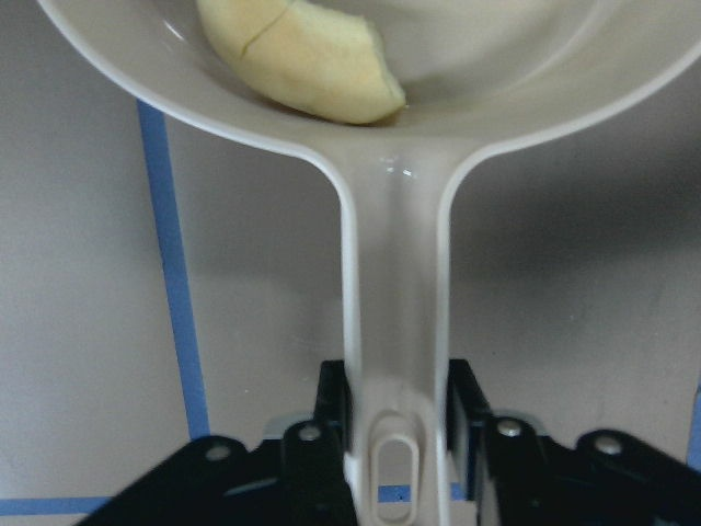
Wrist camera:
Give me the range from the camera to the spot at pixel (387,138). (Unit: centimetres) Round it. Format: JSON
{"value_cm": 16}
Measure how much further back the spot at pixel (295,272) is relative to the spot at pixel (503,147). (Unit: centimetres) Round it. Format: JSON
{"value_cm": 7}
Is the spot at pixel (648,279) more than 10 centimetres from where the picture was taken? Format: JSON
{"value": true}
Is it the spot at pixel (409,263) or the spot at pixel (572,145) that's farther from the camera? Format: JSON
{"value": "spot at pixel (572,145)"}
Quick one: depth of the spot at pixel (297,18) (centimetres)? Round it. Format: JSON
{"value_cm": 17}
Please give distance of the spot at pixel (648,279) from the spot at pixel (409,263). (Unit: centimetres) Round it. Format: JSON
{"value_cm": 13}
